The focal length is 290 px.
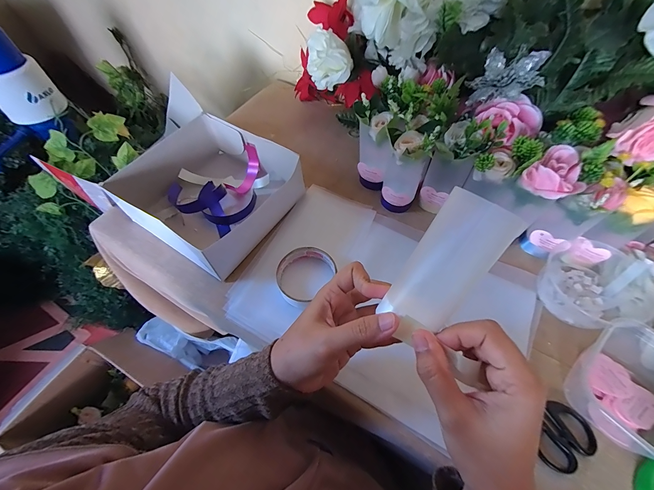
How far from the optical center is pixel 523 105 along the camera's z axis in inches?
14.76

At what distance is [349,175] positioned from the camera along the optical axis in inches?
20.73

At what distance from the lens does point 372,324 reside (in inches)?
8.51

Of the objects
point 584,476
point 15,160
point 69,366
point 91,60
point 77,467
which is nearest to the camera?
point 77,467

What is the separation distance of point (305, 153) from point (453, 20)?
0.297 meters

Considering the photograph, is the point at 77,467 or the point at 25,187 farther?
the point at 25,187

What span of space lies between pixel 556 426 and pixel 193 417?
38.0 cm

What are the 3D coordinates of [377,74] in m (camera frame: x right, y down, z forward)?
(0.076, -0.254, 0.439)

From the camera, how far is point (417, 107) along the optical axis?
41.1 cm

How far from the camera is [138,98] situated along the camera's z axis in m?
1.138

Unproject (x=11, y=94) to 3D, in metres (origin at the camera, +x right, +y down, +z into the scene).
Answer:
(-0.660, -0.314, 0.616)

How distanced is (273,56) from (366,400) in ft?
2.347

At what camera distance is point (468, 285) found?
20.9 centimetres

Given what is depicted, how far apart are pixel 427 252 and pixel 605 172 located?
0.896ft

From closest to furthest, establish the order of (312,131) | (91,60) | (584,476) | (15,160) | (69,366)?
(584,476) → (312,131) → (69,366) → (15,160) → (91,60)

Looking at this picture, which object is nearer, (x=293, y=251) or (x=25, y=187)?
(x=293, y=251)

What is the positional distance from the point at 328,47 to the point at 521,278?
412 mm

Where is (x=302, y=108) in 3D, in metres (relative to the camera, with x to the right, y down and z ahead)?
(-0.051, -0.288, 0.623)

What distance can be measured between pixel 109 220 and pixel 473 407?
539 mm

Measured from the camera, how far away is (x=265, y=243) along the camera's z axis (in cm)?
44.0

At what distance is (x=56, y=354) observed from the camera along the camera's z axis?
2.953 feet

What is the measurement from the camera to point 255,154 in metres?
0.499

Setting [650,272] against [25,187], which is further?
[25,187]
